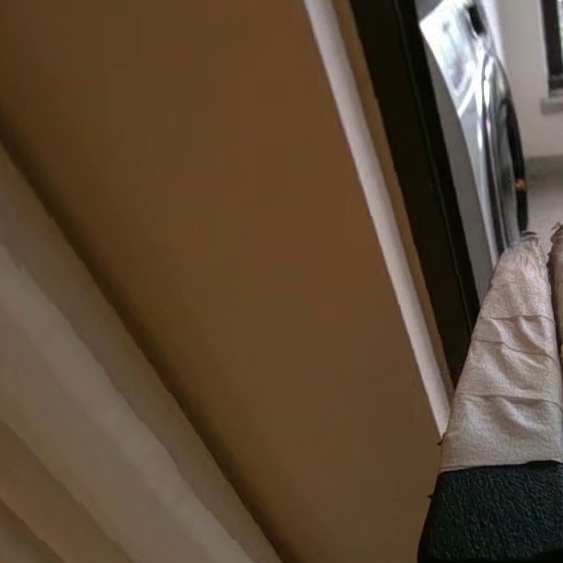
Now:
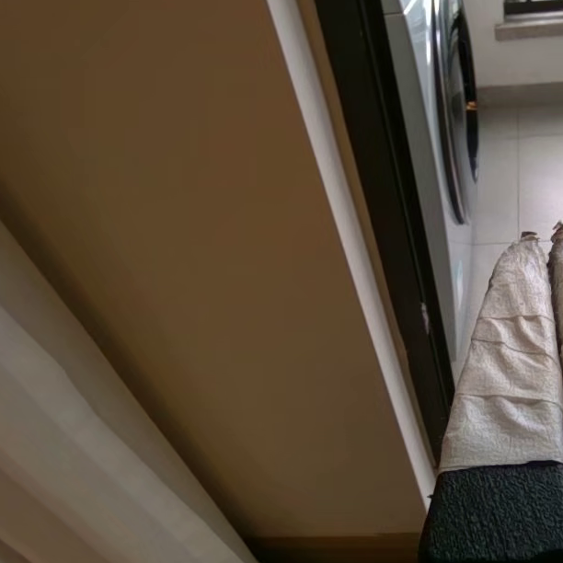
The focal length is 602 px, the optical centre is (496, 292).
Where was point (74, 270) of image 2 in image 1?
[173, 361]
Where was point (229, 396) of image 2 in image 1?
[302, 471]
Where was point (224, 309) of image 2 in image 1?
[301, 393]
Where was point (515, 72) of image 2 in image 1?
[562, 143]
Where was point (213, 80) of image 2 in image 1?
[300, 204]
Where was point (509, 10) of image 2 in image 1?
[553, 85]
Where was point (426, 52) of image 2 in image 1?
[477, 146]
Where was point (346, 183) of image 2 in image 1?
[409, 278]
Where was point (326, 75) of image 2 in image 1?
[392, 189]
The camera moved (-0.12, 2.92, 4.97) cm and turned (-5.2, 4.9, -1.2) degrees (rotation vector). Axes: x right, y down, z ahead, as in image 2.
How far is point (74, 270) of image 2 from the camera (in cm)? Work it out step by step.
Same point in image 1: (173, 361)
Lens distortion: too large to triangulate
Estimated depth ≈ 54.7 cm
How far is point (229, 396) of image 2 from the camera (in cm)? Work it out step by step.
Same point in image 1: (302, 471)
Lens distortion: small
Corrected for the turn = (302, 471) rotated by (5.2, -4.9, 1.2) degrees = (245, 413)
Disparity in y = 413 - 396 = 17 px
Pixels from centre = 413 - 292 = 121 px
Depth = (focal length × move down - pixels from centre × move ahead) / disparity = (602 × 2.92 - 121 × 4.97) / 17 = (1757.84 - 601.37) / 17 = 1156.47 / 17 = 68.0 cm
